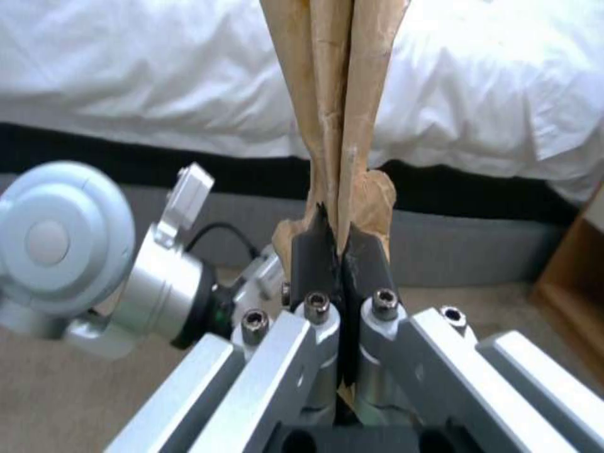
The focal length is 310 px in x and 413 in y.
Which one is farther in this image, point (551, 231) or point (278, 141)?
point (551, 231)

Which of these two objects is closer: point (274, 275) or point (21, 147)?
point (274, 275)

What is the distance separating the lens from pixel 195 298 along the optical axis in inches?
11.16

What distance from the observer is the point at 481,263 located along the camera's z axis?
3.251 feet

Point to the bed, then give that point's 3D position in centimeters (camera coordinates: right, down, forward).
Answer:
[418,100], at (24.9, -20.5, 65.9)

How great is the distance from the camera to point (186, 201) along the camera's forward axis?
29.1 centimetres

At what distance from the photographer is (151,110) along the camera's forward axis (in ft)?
1.859

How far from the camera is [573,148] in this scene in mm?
726

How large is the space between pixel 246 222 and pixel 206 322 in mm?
486

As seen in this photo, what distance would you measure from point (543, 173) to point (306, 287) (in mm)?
1007

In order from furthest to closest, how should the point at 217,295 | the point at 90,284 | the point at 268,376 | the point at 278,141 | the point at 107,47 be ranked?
the point at 278,141, the point at 107,47, the point at 217,295, the point at 90,284, the point at 268,376

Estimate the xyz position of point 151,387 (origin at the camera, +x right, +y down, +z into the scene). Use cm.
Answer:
(-29.6, 23.4, 59.3)

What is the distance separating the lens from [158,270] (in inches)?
10.46

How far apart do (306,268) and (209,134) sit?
22.33 inches

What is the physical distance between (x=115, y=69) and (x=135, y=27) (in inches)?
2.56

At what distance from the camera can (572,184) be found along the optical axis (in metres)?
0.923

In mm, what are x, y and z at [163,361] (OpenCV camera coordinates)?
(-290, 208, 631)

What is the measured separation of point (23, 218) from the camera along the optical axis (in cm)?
21.5
